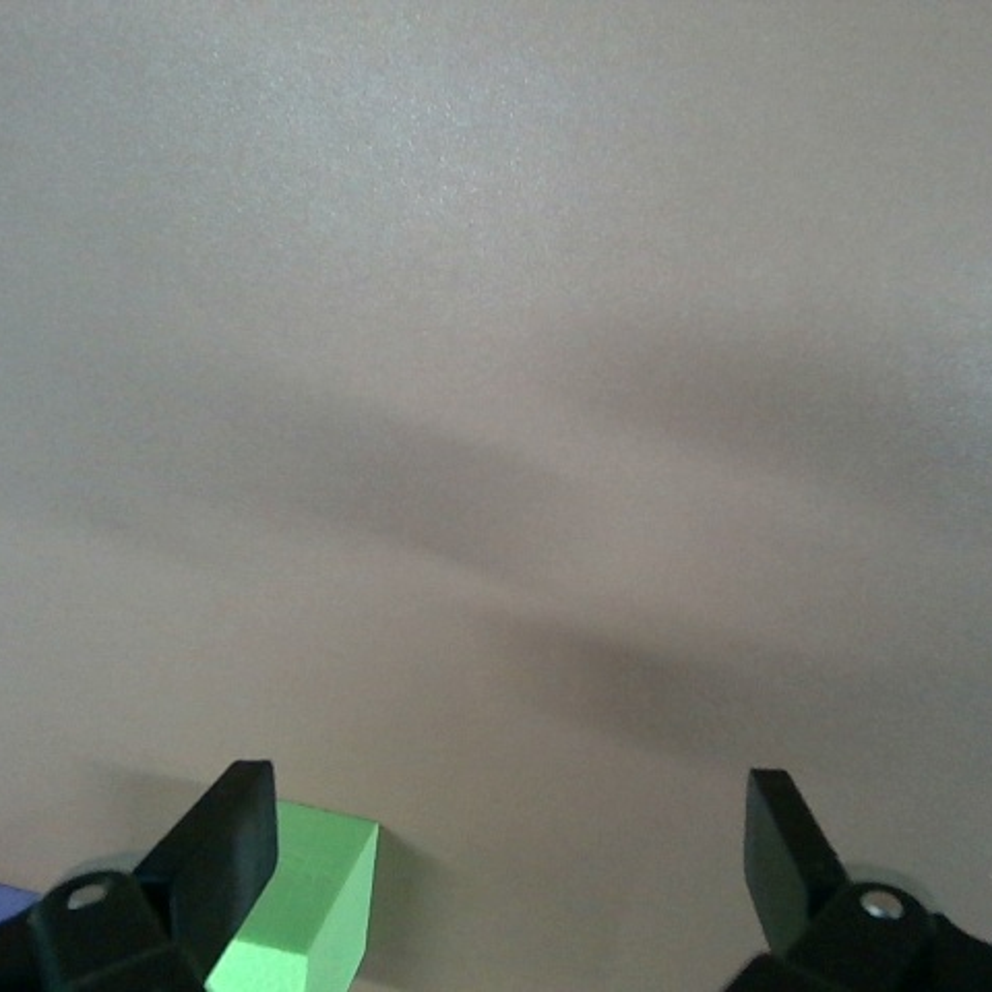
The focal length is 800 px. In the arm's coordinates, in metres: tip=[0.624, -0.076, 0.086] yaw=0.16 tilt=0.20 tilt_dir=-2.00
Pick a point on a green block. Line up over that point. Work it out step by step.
Green block: pixel (300, 941)
Where the gripper would land: (561, 630)
Error right in the picture ~ -0.073 m
Error up in the picture ~ -0.079 m
Picture right, in the arm's axes = (cos(yaw), sin(yaw)) = (cos(0.16), sin(0.16)) = (0.987, 0.159)
Picture up, in the arm's axes = (-sin(yaw), cos(yaw)) = (-0.159, 0.987)
Move = error right * picture right + error up * picture up = -0.073 * (0.987, 0.159) + (-0.079) * (-0.159, 0.987) = (-0.059, -0.090) m
Goal = tip + move = (0.624, -0.076) + (-0.059, -0.090) = (0.565, -0.166) m
Distance to move = sqrt((-0.059)**2 + (-0.090)**2) = 0.108 m
Lined up already (within 0.02 m)? 0.108 >= 0.02, so no
